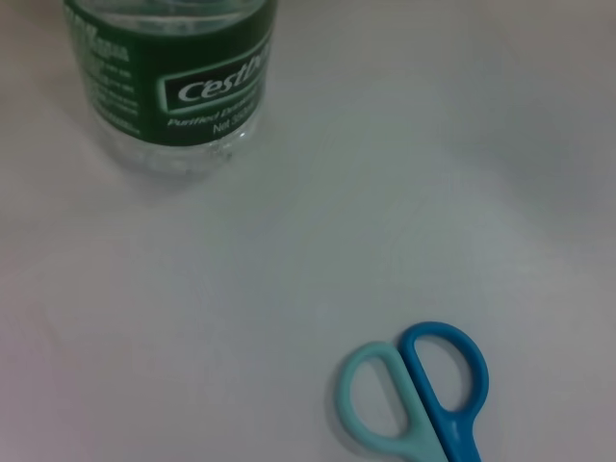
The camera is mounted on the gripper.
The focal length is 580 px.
**Question:** Does the surface at (x=130, y=362) lie farther from the camera than the surface at (x=488, y=24)?
**Answer:** Nope.

**Question:** How far is the surface at (x=38, y=312) from me, looking through this camera, in mm? Digits only.
**Answer:** 188

**Question:** What's the depth to the surface at (x=508, y=204), in mm? Digits only.
**Answer:** 227

**Question:** Straight-line distance, the surface at (x=524, y=126) to the surface at (x=508, y=204), in mm? Digits only.
**Answer:** 37

**Question:** Can you tell me which is farther away, the surface at (x=326, y=289) or the surface at (x=524, y=126)?
**Answer:** surface at (x=524, y=126)

